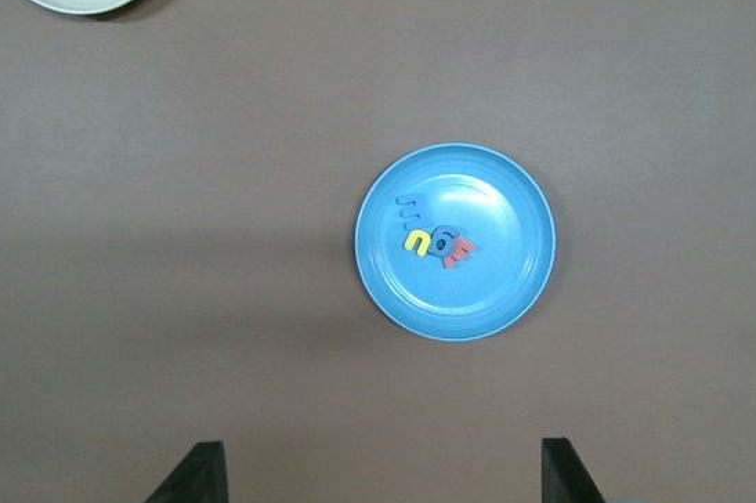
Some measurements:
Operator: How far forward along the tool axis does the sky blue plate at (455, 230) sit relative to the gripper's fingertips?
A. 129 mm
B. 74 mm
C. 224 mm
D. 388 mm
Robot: D
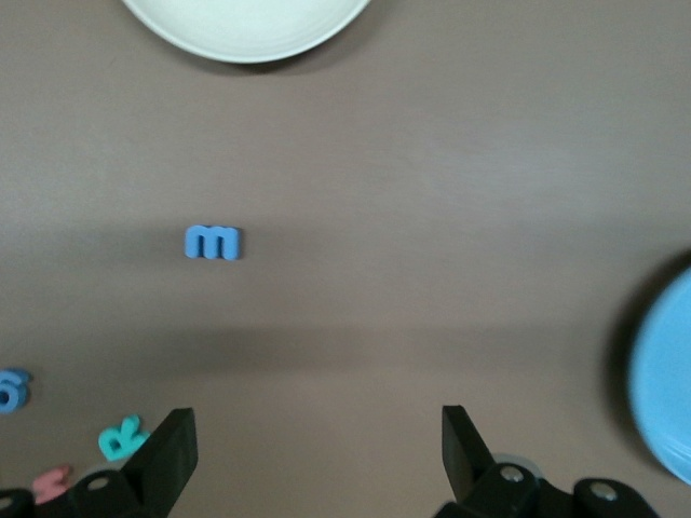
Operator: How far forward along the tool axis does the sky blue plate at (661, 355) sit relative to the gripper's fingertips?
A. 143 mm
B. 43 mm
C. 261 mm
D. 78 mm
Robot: A
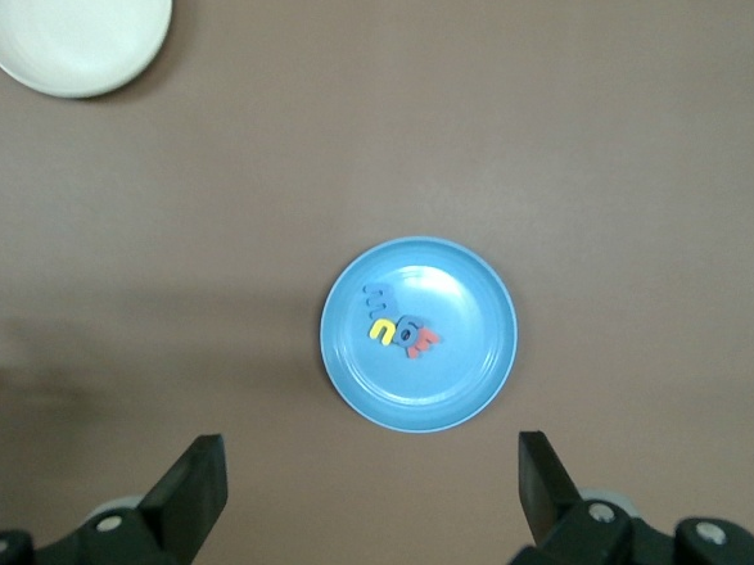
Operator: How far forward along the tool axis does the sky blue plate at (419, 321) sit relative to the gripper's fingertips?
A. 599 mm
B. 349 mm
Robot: B
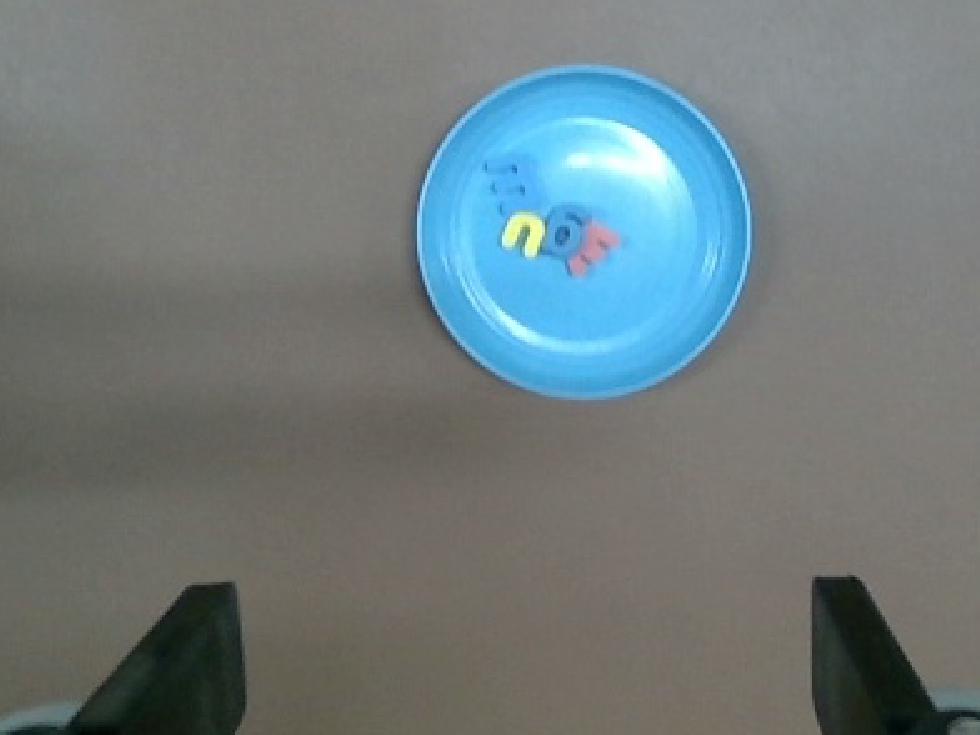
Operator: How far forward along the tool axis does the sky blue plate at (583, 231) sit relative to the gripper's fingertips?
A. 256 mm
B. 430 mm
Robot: B
